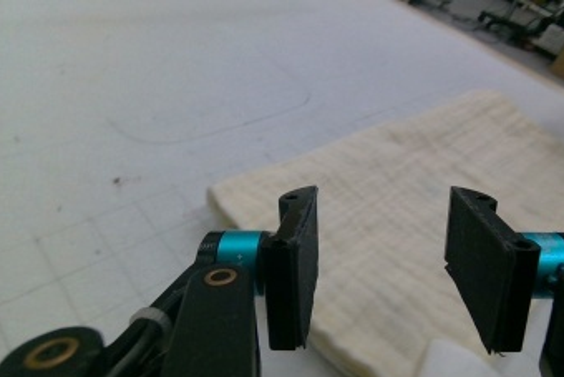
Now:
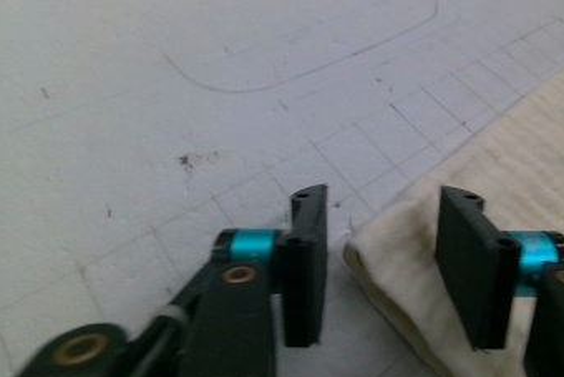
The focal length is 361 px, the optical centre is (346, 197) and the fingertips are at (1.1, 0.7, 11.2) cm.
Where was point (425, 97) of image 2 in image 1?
[290, 150]
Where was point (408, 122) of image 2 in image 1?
[276, 164]
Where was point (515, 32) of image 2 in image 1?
[361, 114]
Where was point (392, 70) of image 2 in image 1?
[270, 134]
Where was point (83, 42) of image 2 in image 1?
[48, 110]
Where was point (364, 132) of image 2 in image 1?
[244, 169]
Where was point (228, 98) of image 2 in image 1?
[151, 146]
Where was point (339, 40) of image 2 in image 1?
[235, 115]
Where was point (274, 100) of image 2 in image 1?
[184, 149]
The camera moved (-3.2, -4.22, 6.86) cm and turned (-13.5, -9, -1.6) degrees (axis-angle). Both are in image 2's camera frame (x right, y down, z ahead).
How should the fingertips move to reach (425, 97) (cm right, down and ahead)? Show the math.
Match in image 1: (290, 150)
Lens distortion: small
Corrected for the turn = (290, 150) rotated by (13.5, 9, 1.6) degrees = (348, 59)
Disparity in x = 348 - 425 = -77 px
Pixels from centre = 348 - 346 = 2 px
Depth = (focal length * move right - pixels from centre * move ahead) / disparity = (361 * (-3.2) - 2 * 6.86) / (-77) = (-1155.2 - 13.72) / (-77) = -1168.92 / (-77) = 15.2 cm
Right of the camera = (x - centre x) * depth / focal length = (425 - 346) * 15.2 / 361 = 3.3 cm
Down from the camera = (y - centre y) * depth / focal length = (97 - 197) * 15.2 / 361 = -4.2 cm
Offset = (right, down, depth) - fingertips = (3.3, -4.2, 15.2) - (1.1, 0.7, 11.2) = (2.2, -4.9, 4.0) cm
Between the fingers? no
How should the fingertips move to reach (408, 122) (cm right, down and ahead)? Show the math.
Match in image 1: (276, 164)
Lens distortion: small
Corrected for the turn = (276, 164) rotated by (13.5, 9, 1.6) degrees = (334, 75)
Disparity in x = 334 - 408 = -74 px
Pixels from centre = 334 - 346 = -12 px
Depth = (focal length * move right - pixels from centre * move ahead) / disparity = (361 * (-3.2) - (-12) * 6.86) / (-74) = (-1155.2 - (-82.32)) / (-74) = -1072.88 / (-74) = 14.5 cm
Right of the camera = (x - centre x) * depth / focal length = (408 - 346) * 14.5 / 361 = 2.5 cm
Down from the camera = (y - centre y) * depth / focal length = (122 - 197) * 14.5 / 361 = -3.0 cm
Offset = (right, down, depth) - fingertips = (2.5, -3.0, 14.5) - (1.1, 0.7, 11.2) = (1.4, -3.7, 3.3) cm
Between the fingers? no
